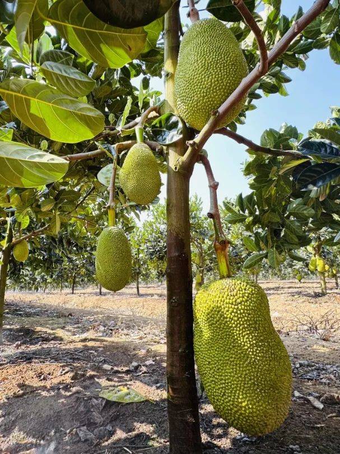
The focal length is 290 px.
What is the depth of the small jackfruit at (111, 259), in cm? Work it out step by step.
Opposite edges: (114, 226), (113, 291)
True span ≈ 33.9 cm
Span in the image = √((114 - 113)² + (291 - 226)²) = 65 px
Depth = focal length · true span / span in the image = 290 · 33.9 / 65 = 151.2 cm
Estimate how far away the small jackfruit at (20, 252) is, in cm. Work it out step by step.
Opposite edges: (22, 240), (22, 262)
True span ≈ 24.5 cm
Span in the image = 262 - 240 = 22 px
Depth = focal length · true span / span in the image = 290 · 24.5 / 22 = 323.0 cm
